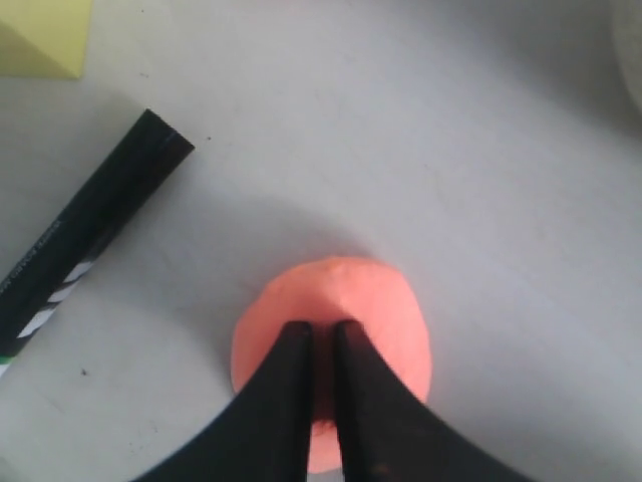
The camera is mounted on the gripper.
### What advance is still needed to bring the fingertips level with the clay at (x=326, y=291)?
0.7 centimeters more.

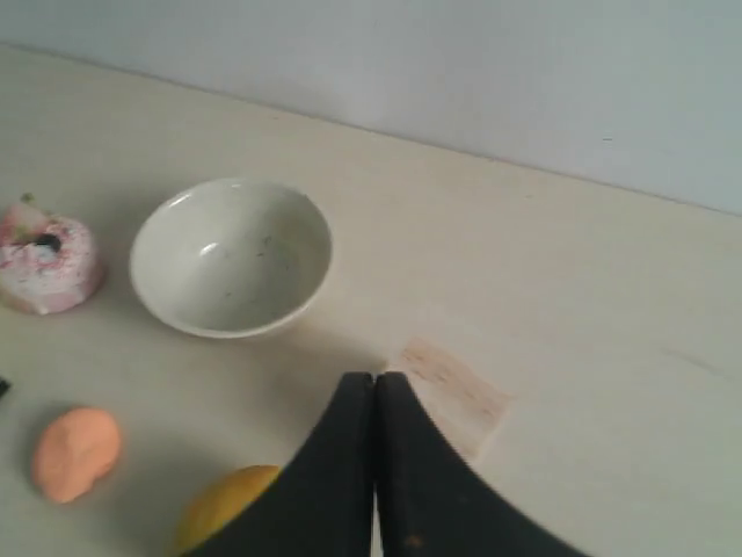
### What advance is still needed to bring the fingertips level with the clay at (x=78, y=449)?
16.8 centimeters more.

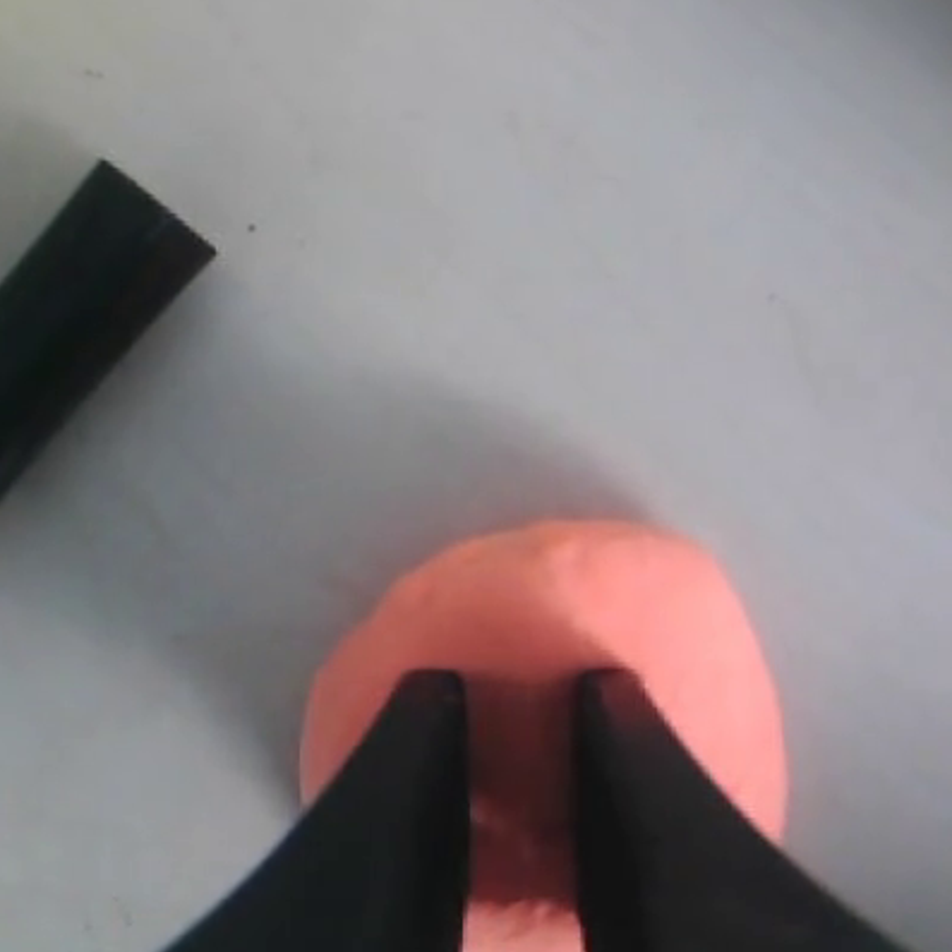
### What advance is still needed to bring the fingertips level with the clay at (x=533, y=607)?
0.6 centimeters more.

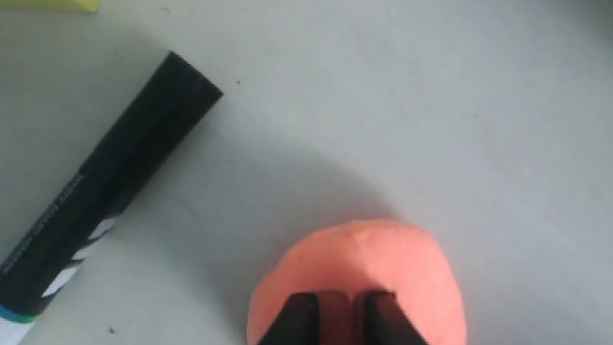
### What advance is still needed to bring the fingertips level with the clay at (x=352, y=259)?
0.6 centimeters more.

